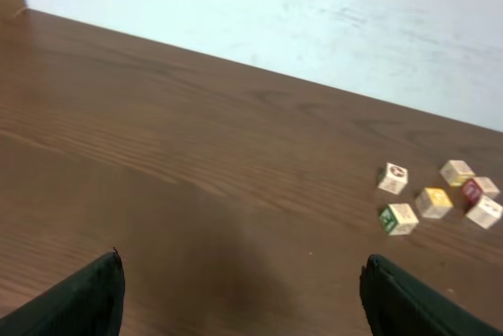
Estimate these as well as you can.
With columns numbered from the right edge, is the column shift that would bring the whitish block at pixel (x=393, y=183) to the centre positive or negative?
positive

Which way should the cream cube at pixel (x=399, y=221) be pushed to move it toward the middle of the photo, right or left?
left

